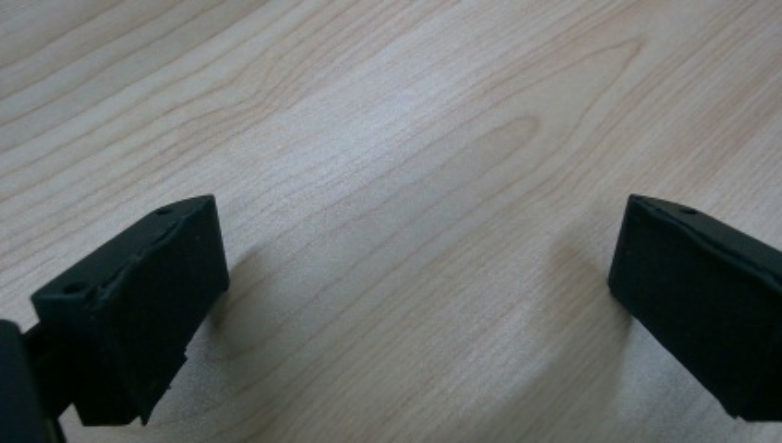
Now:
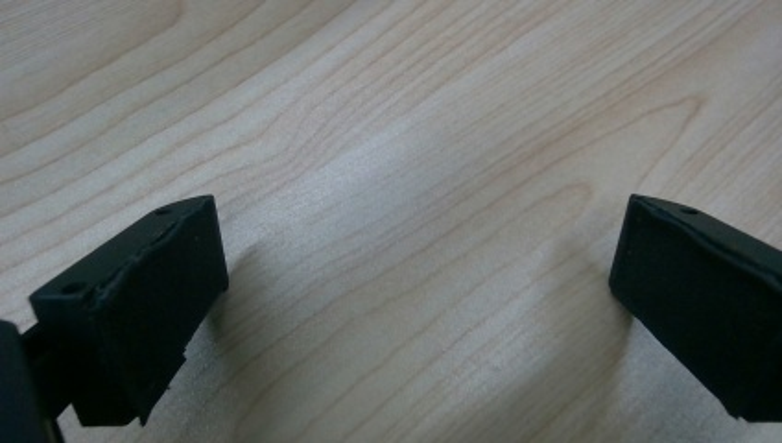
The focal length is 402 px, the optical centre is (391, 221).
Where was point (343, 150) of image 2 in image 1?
[309, 93]
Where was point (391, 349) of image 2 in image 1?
[354, 262]
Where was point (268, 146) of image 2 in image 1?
[239, 91]
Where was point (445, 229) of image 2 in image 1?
[403, 158]
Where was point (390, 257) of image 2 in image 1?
[352, 184]
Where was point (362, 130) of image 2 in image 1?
[327, 75]
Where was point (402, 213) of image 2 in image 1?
[364, 145]
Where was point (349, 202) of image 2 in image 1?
[315, 137]
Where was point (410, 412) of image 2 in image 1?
[371, 315]
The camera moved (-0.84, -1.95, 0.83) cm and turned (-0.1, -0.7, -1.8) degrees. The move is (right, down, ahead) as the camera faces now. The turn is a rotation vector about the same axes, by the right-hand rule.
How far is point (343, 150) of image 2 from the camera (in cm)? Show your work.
In image 1: (309, 93)
Lens distortion: small
With the camera's turn undone = (309, 93) rotated by (0.1, 0.7, 1.8) degrees = (318, 90)
Shift in y = 90 - 150 = -60 px
Pixels from centre = 90 - 221 = -131 px
Depth = (focal length * move down - pixels from centre * move ahead) / shift = (402 * (-1.95) - (-131) * 0.83) / (-60) = (-783.9 - (-108.73)) / (-60) = -675.17 / (-60) = 11.3 cm
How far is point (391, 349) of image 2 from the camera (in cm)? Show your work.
In image 1: (354, 262)
Lens distortion: small
With the camera's turn undone = (354, 262) rotated by (0.1, 0.7, 1.8) degrees = (358, 260)
Shift in y = 260 - 349 = -89 px
Pixels from centre = 260 - 221 = 39 px
Depth = (focal length * move down - pixels from centre * move ahead) / shift = (402 * (-1.95) - 39 * 0.83) / (-89) = (-783.9 - 32.37) / (-89) = -816.27 / (-89) = 9.2 cm
